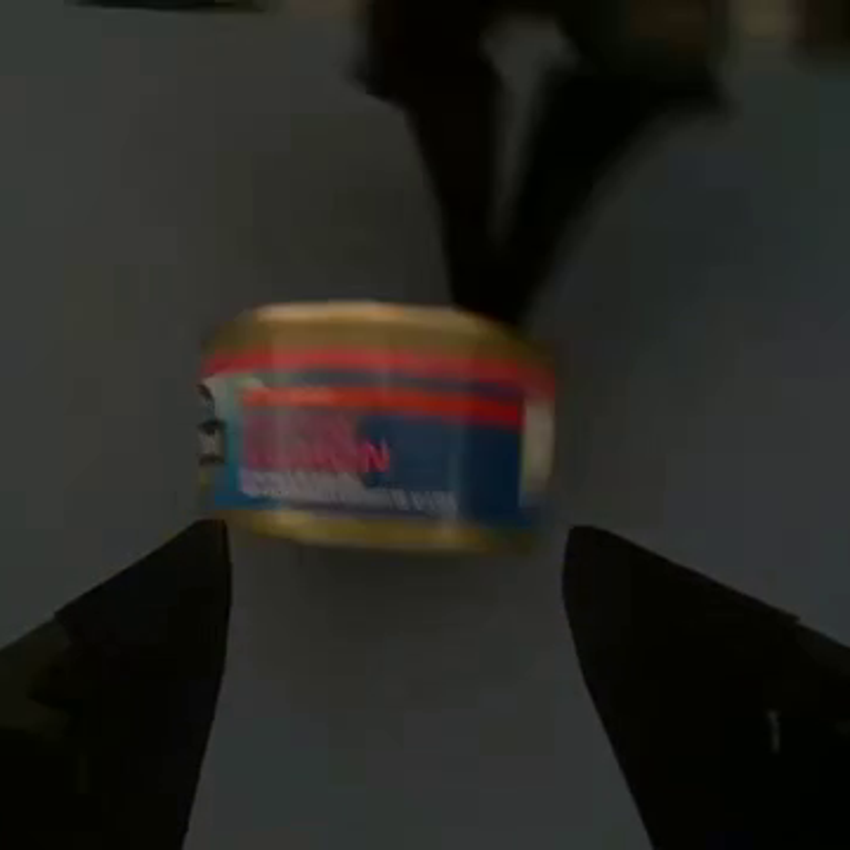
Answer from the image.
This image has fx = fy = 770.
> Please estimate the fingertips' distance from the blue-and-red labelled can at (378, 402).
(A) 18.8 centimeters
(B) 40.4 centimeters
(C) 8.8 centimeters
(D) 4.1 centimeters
D
